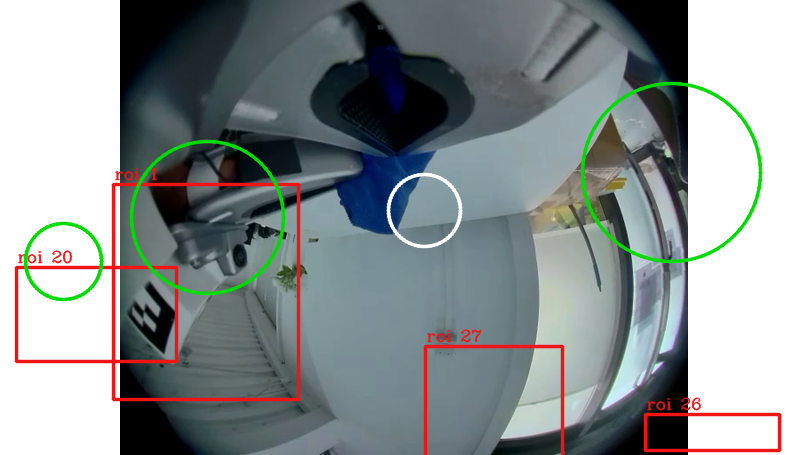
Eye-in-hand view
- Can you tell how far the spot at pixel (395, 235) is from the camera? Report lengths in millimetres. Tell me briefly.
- About 714 mm.
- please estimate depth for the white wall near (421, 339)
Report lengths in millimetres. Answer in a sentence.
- It's about 493 mm away.
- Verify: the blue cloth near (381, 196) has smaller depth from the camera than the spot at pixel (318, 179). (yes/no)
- No.
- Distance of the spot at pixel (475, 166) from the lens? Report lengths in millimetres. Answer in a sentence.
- It's about 203 mm away.
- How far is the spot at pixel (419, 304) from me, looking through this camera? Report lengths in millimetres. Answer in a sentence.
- I'd estimate 552 mm.
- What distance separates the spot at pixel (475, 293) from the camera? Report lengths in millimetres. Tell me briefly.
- Roughly 462 mm.
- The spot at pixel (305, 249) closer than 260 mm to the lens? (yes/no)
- No.
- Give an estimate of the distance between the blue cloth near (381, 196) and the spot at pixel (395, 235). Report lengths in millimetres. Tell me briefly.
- Close to 609 mm.
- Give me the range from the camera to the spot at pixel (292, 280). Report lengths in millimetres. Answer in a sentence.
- It's 449 mm away.
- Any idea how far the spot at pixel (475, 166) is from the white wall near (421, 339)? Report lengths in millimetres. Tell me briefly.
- Approximately 681 mm.
